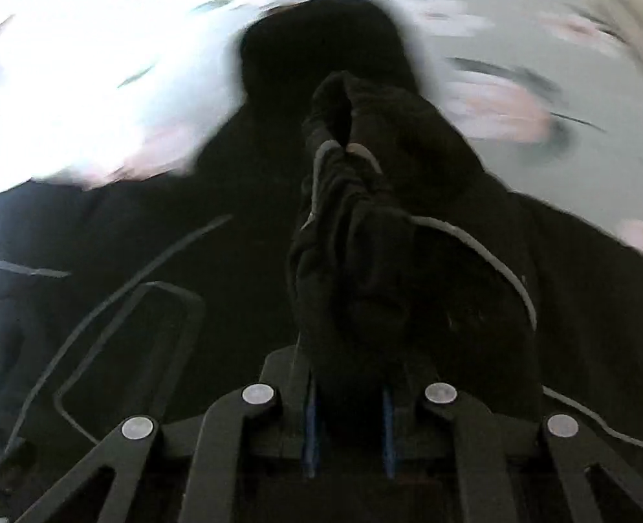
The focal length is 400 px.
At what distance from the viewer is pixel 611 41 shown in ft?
2.05

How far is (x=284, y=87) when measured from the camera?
42.2cm

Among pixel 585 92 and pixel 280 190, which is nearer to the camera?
pixel 280 190

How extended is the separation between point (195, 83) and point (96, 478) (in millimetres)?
640

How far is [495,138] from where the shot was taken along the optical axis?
0.47 metres

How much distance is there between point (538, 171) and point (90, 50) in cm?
95.3

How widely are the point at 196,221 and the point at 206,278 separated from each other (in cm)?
6.6

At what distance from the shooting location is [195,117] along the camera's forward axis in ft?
1.74

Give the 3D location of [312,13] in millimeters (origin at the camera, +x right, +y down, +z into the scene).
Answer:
(-15, -277, 390)

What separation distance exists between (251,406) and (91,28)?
117.1 centimetres

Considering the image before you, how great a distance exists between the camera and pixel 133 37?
73.0cm

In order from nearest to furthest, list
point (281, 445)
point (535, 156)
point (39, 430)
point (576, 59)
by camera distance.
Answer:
1. point (281, 445)
2. point (39, 430)
3. point (535, 156)
4. point (576, 59)

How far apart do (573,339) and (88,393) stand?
430 mm

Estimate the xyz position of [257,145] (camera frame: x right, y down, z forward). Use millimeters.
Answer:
(-70, -124, 417)

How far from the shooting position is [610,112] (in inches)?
19.37

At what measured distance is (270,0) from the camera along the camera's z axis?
763mm

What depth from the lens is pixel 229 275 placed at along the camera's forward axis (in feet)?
1.20

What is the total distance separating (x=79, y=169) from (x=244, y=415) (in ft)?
1.86

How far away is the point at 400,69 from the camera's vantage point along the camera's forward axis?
0.40 meters

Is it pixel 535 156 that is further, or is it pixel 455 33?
pixel 455 33

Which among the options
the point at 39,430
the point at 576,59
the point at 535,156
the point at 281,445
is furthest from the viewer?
the point at 576,59

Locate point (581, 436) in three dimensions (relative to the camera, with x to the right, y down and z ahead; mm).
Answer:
(47, 35, 58)

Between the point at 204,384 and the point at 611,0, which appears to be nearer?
the point at 204,384
